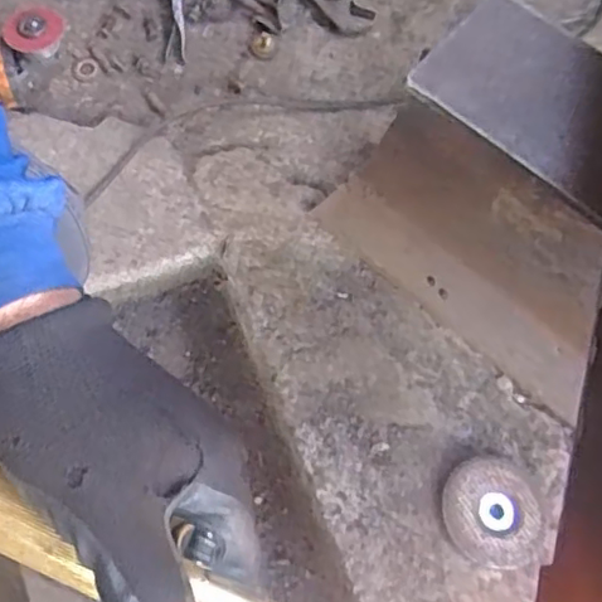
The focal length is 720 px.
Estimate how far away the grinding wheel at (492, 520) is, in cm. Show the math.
Endpoints: (491, 456), (491, 569)
Real span ~ 9.9 cm
Span in the image = 569 - 456 = 113 px
Distance from the camera = focal length * real span / span in the image = 720 * 9.9 / 113 = 63.1 cm
